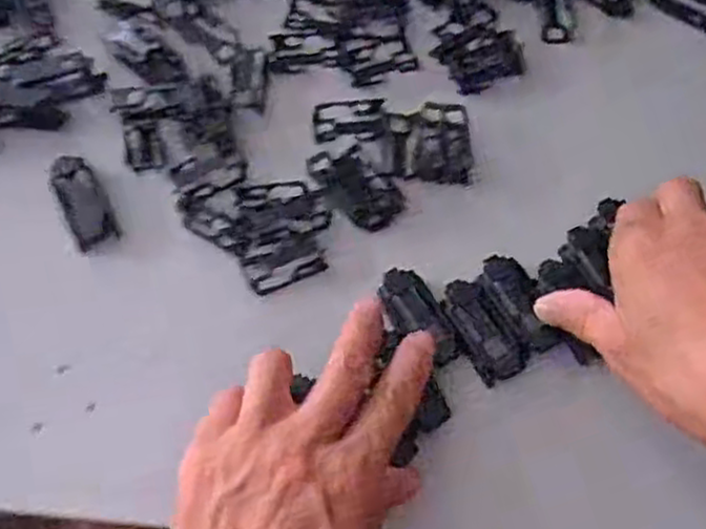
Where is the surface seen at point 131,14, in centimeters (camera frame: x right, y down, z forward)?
(-12.4, -14.0, 45.2)

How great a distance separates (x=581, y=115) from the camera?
0.438 metres

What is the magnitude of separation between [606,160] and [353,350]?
19.7 centimetres

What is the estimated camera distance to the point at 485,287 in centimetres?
37.5

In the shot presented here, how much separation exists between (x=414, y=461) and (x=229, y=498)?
0.312ft

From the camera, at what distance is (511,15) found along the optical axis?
448mm

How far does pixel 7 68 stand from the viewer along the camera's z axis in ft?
1.431

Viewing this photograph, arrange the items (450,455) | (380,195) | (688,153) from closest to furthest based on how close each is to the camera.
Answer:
(450,455) < (380,195) < (688,153)

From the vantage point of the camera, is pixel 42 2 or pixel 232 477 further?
pixel 42 2

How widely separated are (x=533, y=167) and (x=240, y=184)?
153 millimetres

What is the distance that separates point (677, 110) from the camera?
1.448ft

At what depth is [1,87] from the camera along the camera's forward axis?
0.424m

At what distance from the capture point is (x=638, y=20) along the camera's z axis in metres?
0.452

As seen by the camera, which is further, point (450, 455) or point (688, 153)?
point (688, 153)

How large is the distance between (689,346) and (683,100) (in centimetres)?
20.6

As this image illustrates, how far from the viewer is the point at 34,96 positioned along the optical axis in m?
0.431

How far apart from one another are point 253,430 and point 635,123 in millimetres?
276

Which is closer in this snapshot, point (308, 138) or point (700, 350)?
point (700, 350)

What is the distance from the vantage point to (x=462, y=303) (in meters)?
0.373

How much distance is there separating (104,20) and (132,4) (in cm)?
1.8

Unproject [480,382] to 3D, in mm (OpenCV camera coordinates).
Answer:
(58, 54, 364)

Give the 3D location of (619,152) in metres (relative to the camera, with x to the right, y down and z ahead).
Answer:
(0.146, -0.061, 0.438)

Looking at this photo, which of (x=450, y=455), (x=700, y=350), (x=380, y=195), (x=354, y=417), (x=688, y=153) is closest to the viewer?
(x=700, y=350)
